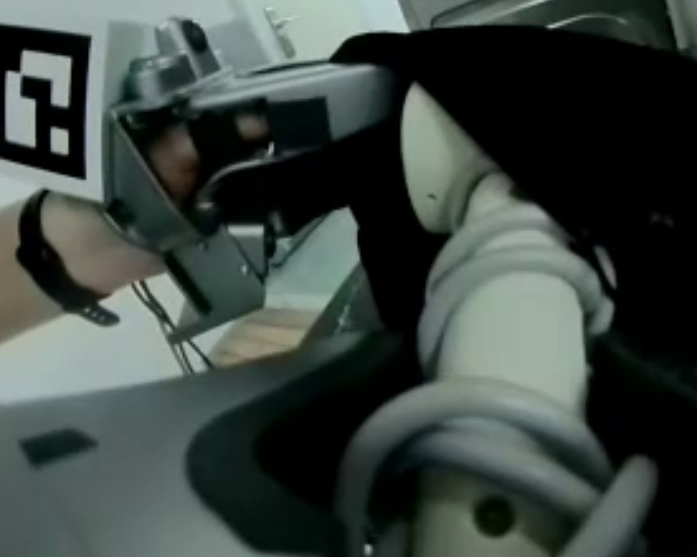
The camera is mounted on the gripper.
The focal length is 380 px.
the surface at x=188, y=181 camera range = 16.2 centimeters
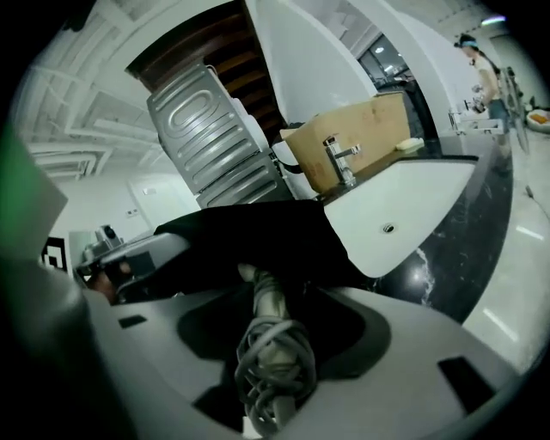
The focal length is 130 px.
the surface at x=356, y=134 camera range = 43.1 centimeters
